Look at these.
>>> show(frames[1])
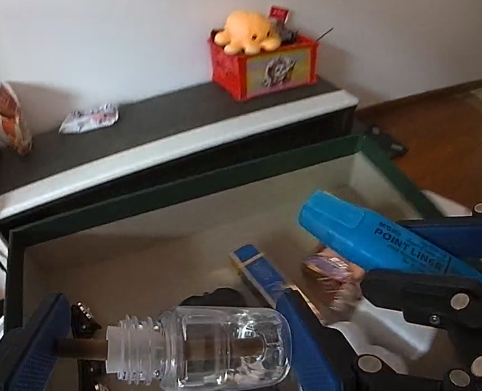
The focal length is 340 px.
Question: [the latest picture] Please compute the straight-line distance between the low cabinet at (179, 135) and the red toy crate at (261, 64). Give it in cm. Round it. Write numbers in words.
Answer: thirty-six centimetres

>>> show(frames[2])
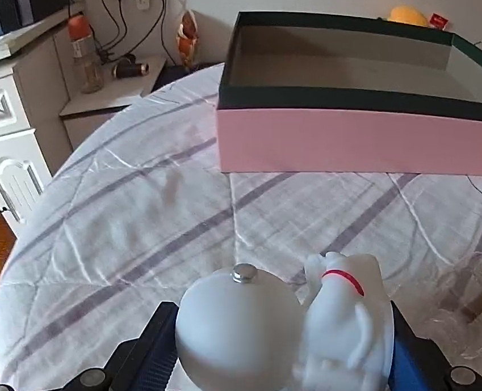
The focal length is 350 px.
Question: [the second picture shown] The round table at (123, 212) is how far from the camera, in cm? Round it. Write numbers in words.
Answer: twenty centimetres

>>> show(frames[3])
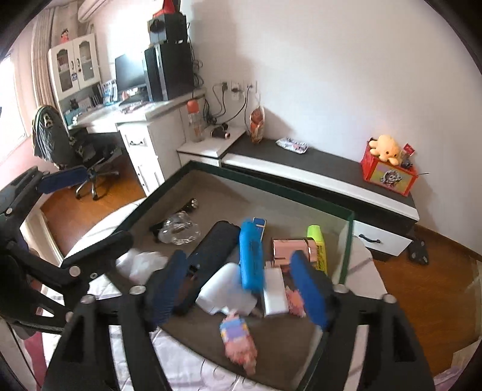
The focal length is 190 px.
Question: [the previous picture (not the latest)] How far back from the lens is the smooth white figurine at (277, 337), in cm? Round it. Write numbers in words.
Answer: nine centimetres

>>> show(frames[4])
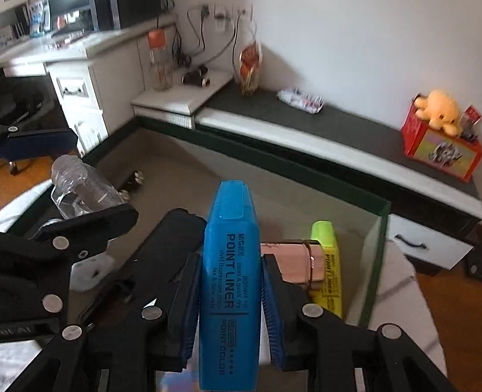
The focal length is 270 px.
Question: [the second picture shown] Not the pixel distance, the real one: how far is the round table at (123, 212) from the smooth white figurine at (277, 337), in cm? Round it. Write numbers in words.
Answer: fourteen centimetres

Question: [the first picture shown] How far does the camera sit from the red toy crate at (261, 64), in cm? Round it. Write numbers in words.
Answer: one hundred two centimetres

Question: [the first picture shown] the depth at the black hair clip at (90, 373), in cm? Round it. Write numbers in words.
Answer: sixteen centimetres

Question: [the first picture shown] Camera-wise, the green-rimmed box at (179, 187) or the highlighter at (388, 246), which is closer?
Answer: the highlighter

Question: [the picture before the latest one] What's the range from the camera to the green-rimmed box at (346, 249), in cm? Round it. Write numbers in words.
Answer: twenty centimetres

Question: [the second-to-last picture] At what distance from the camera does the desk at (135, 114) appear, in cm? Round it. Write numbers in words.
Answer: seventy-nine centimetres

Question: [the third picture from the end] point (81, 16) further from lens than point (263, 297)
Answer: yes

